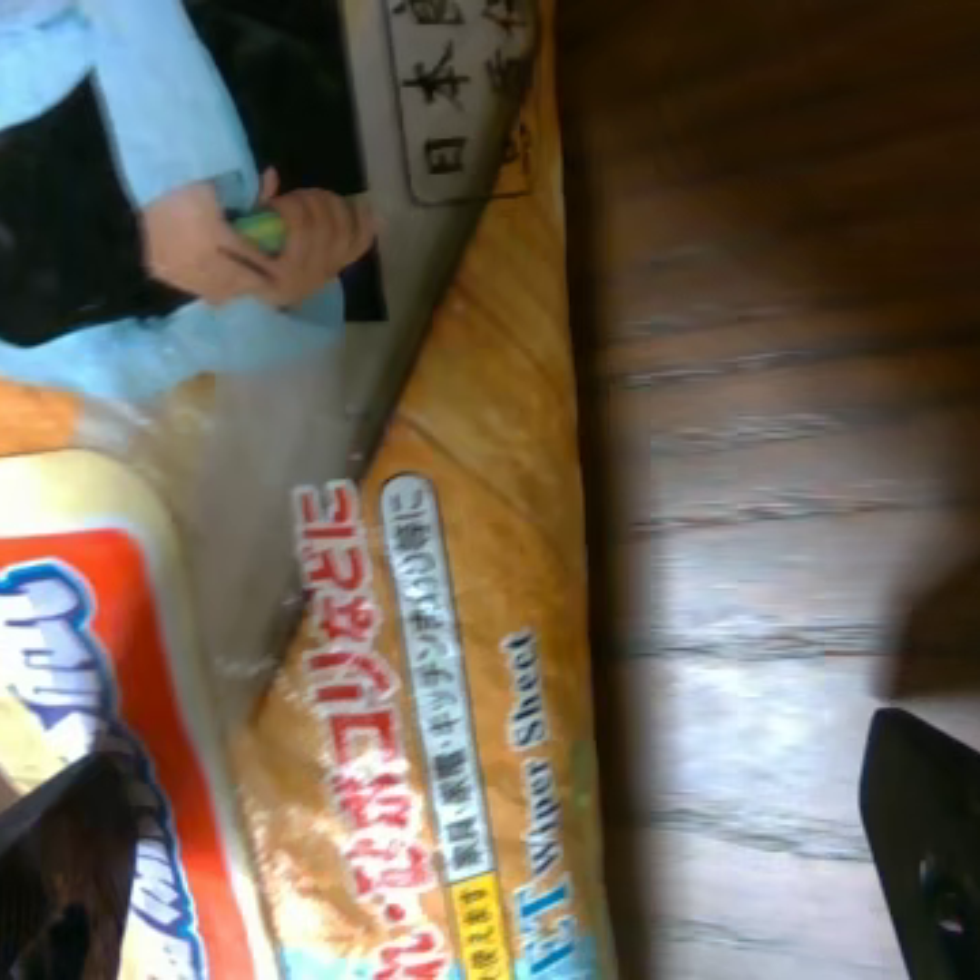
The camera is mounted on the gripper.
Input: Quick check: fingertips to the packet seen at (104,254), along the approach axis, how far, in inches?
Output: ~0.3 in
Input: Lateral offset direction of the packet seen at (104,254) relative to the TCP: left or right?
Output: left
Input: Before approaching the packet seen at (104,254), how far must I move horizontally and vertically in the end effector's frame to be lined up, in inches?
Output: left 1.3 in / up 2.3 in
